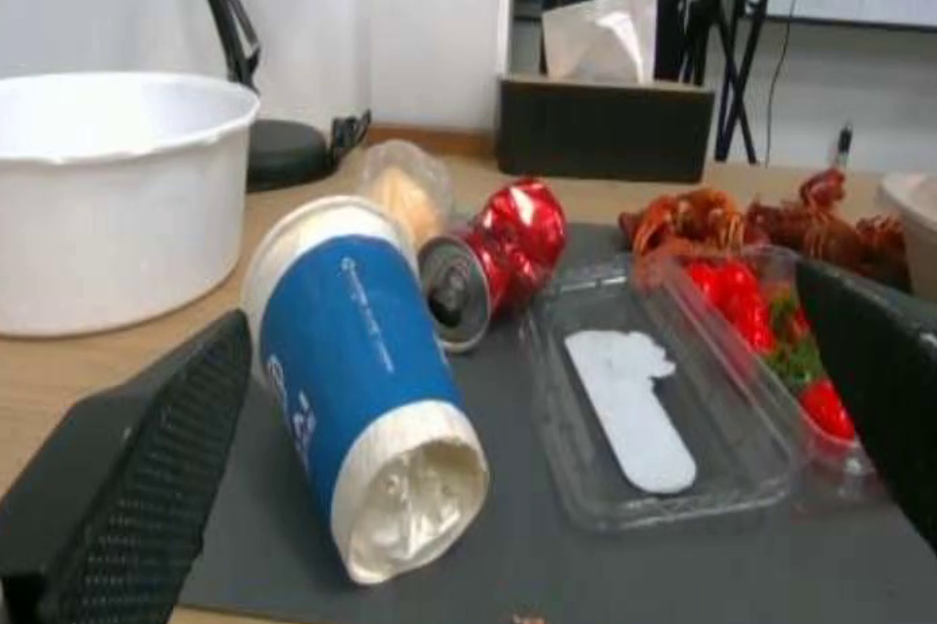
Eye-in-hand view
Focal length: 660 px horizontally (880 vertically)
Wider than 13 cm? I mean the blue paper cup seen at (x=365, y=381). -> no
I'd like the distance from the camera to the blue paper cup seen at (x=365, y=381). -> 24.6 cm
